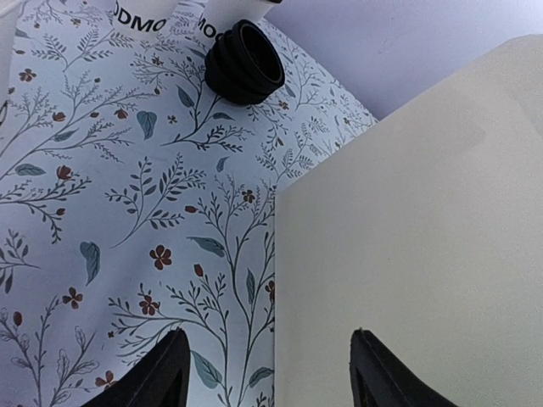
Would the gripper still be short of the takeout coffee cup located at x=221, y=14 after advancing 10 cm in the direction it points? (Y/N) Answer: Y
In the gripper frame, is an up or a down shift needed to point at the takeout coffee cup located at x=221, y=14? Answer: The gripper should go up.
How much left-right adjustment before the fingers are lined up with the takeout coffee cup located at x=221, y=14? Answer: Probably 6.0 cm to the left.
